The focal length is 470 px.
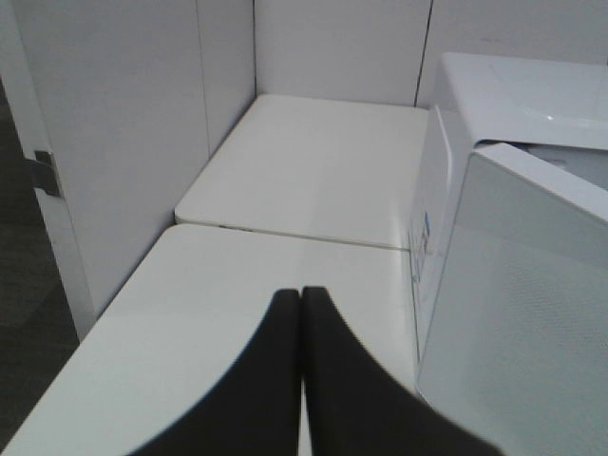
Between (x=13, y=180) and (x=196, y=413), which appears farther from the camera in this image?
(x=13, y=180)

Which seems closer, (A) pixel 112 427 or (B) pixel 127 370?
(A) pixel 112 427

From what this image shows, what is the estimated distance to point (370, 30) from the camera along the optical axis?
1051 millimetres

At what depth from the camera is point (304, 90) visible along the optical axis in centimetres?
114.7

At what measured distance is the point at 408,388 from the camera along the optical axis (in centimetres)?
44.4

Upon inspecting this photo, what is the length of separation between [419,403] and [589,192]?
0.241 metres

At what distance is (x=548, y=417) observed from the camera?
0.301m

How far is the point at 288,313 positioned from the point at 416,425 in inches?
1.70

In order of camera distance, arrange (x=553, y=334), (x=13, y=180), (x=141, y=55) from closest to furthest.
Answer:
(x=553, y=334) → (x=141, y=55) → (x=13, y=180)

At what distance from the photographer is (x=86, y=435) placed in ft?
1.286

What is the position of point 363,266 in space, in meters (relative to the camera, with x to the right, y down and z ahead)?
(0.079, 0.076, 0.603)

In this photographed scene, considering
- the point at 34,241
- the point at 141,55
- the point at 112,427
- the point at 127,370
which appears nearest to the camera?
the point at 112,427

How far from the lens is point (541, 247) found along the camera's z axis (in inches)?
11.06

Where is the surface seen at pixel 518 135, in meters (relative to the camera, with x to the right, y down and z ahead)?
(0.150, -0.050, 0.328)

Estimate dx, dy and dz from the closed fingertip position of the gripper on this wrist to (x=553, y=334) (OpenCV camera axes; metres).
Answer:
(0.152, 0.045, 0.165)

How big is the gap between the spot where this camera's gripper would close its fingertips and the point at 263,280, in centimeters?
45.7

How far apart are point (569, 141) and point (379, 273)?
0.312 meters

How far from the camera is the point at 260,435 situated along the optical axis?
0.204 ft

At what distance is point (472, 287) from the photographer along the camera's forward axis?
13.49 inches

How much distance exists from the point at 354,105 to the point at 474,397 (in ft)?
2.836

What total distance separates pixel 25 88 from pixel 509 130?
37.8 centimetres

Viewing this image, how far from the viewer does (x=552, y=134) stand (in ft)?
1.075

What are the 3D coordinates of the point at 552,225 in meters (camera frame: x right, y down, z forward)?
(0.144, 0.011, 0.272)

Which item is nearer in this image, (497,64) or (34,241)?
(497,64)

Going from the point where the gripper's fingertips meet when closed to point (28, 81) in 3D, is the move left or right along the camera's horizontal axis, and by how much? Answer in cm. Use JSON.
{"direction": "left", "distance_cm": 22.0}

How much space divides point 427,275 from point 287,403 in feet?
1.304

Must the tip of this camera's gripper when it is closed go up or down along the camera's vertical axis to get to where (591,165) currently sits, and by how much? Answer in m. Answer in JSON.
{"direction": "up", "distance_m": 0.060}
